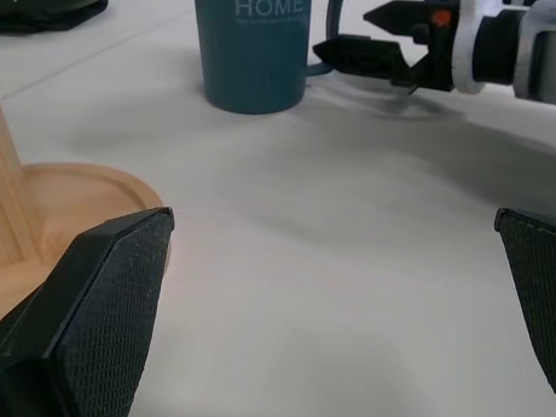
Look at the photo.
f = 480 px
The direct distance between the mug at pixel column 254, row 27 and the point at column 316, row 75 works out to 9 cm.
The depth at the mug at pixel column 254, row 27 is 29 cm.
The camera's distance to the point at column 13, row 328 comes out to 6 cm.
